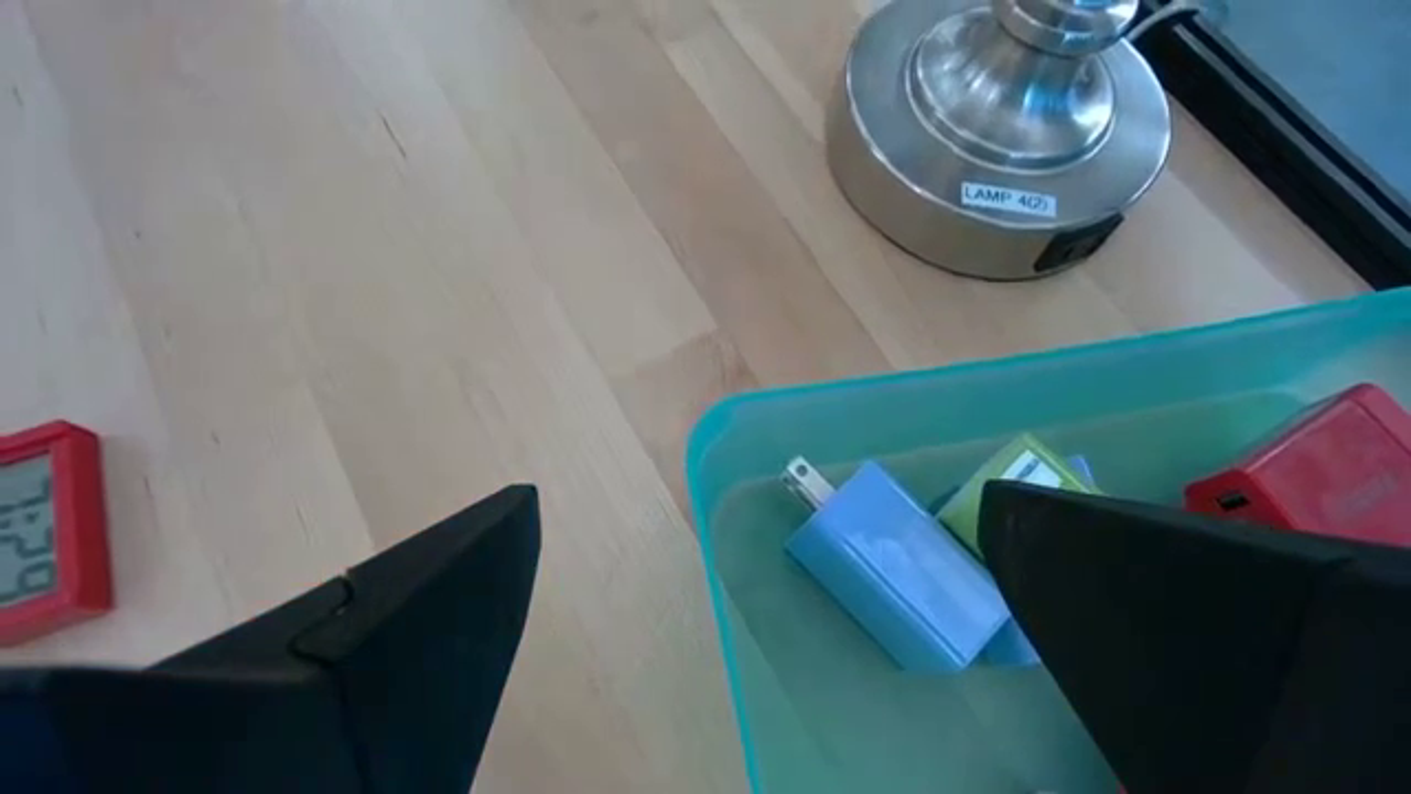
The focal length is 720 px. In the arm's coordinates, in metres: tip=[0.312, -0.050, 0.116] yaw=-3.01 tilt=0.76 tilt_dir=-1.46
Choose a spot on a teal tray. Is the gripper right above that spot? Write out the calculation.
Teal tray: pixel (730, 442)
Spot straight below the gripper: (729, 612)
Gap right in the picture ≈ -0.001 m
Gap up in the picture ≈ 0.044 m
Picture right, in the arm's axes = (cos(yaw), sin(yaw)) = (cos(-3.01), sin(-3.01)) = (-0.991, -0.131)
Picture up, in the arm's axes = (-sin(yaw), cos(yaw)) = (0.131, -0.991)
Move = gap right * picture right + gap up * picture up = -0.001 * (-0.991, -0.131) + 0.044 * (0.131, -0.991) = (0.007, -0.043) m
Target = tip + move = (0.312, -0.050) + (0.007, -0.043) = (0.319, -0.093) m
Length of the move = sqrt(0.007^2 + (-0.043)^2) = 0.044 m
Lined up (within 0.02 m)? 0.044 >= 0.02, so no
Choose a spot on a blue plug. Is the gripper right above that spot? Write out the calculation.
Blue plug: pixel (894, 563)
Spot straight below the gripper: (729, 612)
Gap right in the picture ≈ 0.042 m
Gap up in the picture ≈ 0.008 m
Picture right, in the arm's axes = (cos(yaw), sin(yaw)) = (cos(-3.01), sin(-3.01)) = (-0.991, -0.131)
Picture up, in the arm's axes = (-sin(yaw), cos(yaw)) = (0.131, -0.991)
Move = gap right * picture right + gap up * picture up = 0.042 * (-0.991, -0.131) + 0.008 * (0.131, -0.991) = (-0.041, -0.013) m
Target = tip + move = (0.312, -0.050) + (-0.041, -0.013) = (0.271, -0.063) m
Length of the move = sqrt((-0.041)^2 + (-0.013)^2) = 0.043 m
Lined up (within 0.02 m)? 0.043 >= 0.02, so no
